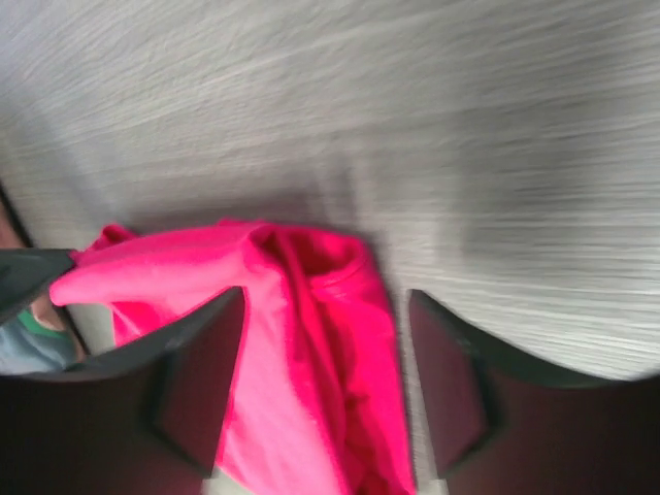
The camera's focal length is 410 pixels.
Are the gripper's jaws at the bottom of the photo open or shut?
The jaws are open, with a gap between them.
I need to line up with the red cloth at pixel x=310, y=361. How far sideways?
left: 0.7 centimeters
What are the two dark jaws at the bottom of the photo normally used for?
gripping and holding objects
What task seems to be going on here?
Grippers seem to be handling a piece of pinkish-red fabric, perhaps to fold or straighten it.
